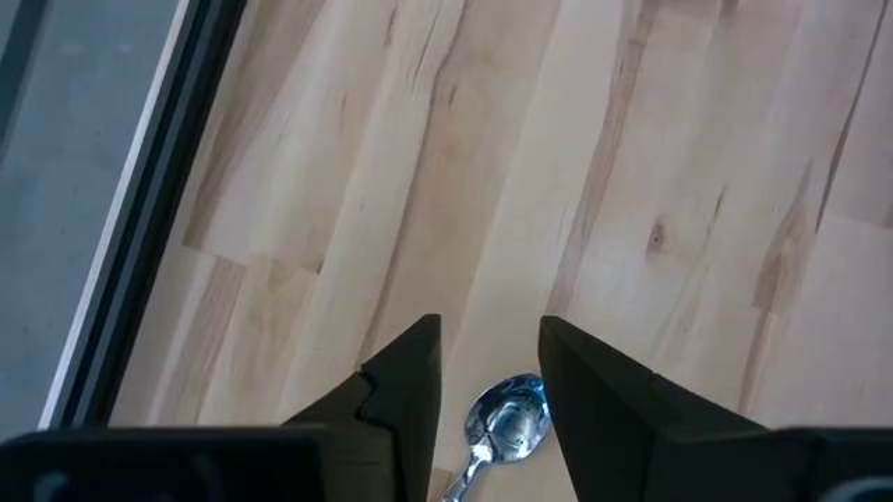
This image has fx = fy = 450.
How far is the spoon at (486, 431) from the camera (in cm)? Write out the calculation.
Real size ~ 3.3 cm
Opposite edges: (472, 409), (507, 463)
Size in the image = sqrt((507 - 472)**2 + (463 - 409)**2) = 64 px
Depth = focal length * real size / size in the image = 450 * 3.3 / 64 = 23.2 cm
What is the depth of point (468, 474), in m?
0.258
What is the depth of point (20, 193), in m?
0.965
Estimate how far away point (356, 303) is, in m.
0.269
